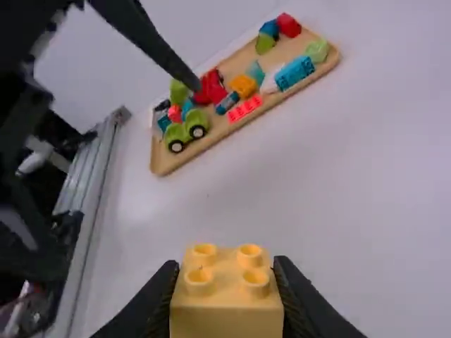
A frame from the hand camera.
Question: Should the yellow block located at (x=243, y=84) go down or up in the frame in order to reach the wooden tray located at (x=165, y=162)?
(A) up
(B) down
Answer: (B) down

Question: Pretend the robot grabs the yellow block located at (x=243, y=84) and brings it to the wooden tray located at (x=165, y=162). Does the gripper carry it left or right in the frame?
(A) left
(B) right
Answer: (A) left

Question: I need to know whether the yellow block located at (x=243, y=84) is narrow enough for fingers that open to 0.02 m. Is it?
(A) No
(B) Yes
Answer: (A) No

